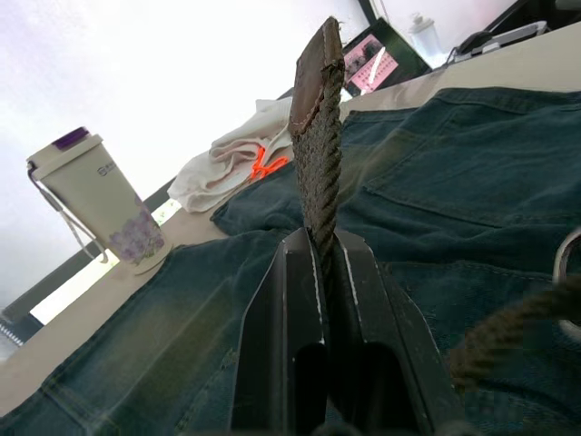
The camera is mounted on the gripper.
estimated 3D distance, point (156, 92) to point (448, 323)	82.9 cm.
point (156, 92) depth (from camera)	82.3 cm.
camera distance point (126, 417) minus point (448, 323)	5.8 cm.
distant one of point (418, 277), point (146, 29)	Point (146, 29).
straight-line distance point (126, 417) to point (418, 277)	20.8 cm.
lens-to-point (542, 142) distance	27.2 cm.
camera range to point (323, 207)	8.1 cm.
